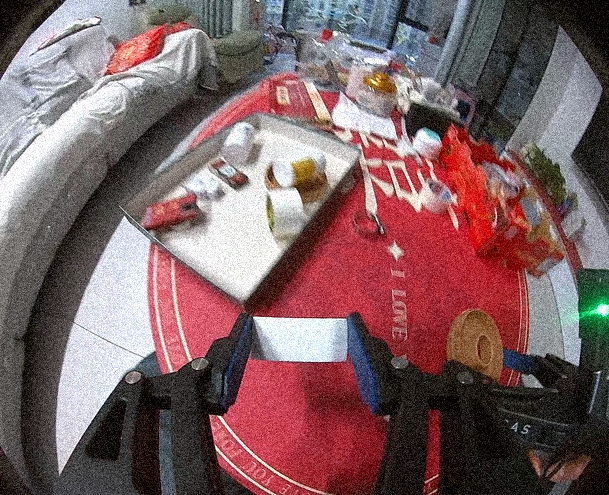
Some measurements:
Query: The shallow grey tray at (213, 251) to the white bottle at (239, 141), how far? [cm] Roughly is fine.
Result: 16 cm.
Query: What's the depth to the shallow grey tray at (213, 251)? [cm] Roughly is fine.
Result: 24 cm.
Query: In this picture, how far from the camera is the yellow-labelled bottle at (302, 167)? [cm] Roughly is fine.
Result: 26 cm.
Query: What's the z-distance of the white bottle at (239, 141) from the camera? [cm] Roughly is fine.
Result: 29 cm.
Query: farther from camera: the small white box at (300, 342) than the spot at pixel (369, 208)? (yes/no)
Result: No.
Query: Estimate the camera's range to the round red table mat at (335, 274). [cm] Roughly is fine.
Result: 25 cm.
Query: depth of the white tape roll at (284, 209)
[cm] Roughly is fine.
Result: 22 cm.
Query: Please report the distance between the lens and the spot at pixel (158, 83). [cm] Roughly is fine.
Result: 73 cm.
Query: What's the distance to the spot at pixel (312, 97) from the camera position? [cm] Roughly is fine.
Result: 45 cm.
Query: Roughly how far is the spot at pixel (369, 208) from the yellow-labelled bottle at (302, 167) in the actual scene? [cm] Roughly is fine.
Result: 11 cm.
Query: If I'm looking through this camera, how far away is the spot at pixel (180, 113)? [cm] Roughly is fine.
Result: 121 cm.
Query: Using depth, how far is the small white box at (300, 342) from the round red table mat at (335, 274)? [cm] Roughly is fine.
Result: 14 cm.
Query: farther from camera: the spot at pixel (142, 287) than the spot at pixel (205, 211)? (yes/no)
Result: Yes.
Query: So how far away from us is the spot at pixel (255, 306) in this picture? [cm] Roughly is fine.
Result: 22 cm.
